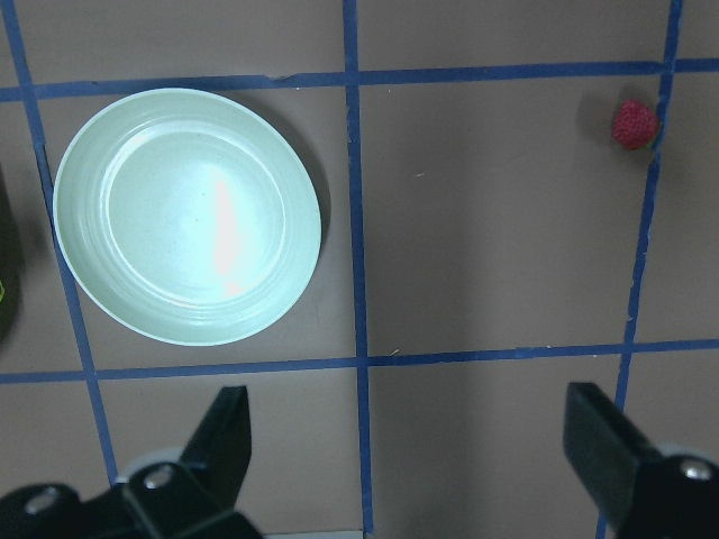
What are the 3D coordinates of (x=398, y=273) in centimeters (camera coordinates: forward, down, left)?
(44.3, 0.5, -2.5)

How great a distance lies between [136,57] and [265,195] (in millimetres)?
134

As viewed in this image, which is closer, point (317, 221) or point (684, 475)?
point (684, 475)

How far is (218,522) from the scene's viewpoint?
7.9 centimetres

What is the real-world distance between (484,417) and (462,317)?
0.107 metres

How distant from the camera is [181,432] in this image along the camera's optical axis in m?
0.486

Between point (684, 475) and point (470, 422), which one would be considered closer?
point (684, 475)

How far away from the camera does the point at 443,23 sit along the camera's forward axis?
38.2 cm

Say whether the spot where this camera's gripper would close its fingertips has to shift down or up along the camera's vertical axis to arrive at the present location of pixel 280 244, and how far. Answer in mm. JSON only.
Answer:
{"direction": "up", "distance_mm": 58}

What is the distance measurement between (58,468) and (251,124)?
37.8 centimetres

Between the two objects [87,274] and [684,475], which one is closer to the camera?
[684,475]

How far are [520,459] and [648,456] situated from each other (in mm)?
438

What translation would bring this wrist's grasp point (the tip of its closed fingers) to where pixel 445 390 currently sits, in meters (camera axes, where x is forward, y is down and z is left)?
(0.322, 0.073, -0.059)

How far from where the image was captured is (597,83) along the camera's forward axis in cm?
40.0

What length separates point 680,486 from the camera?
95 mm

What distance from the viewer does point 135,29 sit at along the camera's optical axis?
0.376 meters

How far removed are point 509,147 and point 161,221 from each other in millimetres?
281

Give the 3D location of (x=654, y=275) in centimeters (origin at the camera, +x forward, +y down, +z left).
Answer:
(45.3, 0.7, -24.7)

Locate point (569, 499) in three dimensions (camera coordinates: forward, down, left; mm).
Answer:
(528, 233, -202)

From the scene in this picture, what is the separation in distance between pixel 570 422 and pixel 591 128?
0.331m

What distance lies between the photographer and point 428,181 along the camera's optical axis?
41.9 cm

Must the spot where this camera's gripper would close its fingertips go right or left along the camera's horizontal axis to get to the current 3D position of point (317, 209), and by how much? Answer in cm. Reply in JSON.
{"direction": "left", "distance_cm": 5.0}

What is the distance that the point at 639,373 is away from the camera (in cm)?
48.4

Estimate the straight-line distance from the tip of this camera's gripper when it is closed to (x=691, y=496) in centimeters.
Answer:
8.1

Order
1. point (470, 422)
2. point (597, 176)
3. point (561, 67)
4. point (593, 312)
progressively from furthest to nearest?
point (470, 422)
point (593, 312)
point (597, 176)
point (561, 67)

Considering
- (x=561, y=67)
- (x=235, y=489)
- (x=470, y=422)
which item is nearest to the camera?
(x=235, y=489)

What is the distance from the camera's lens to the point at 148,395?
0.472 metres
